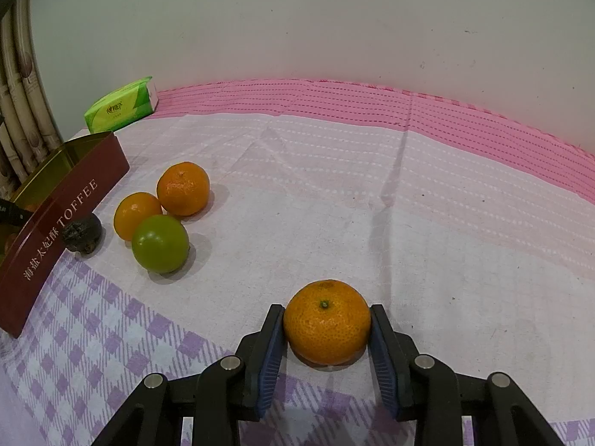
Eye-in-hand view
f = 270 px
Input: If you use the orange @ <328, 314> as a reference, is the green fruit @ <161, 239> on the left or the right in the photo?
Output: left
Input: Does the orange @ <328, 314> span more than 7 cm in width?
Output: no
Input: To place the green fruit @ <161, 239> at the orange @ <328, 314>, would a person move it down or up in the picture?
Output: down
